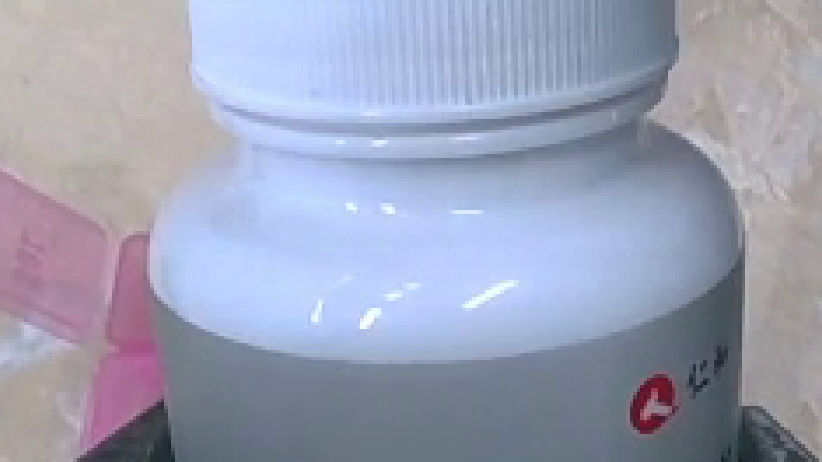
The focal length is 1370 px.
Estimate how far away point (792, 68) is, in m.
0.330
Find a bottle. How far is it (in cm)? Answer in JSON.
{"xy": [452, 281], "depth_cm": 9.9}
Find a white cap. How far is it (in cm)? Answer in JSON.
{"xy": [393, 8], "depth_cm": 9.5}
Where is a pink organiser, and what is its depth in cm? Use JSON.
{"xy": [33, 257], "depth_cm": 28.0}
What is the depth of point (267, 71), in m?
0.099
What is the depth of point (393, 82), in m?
0.096
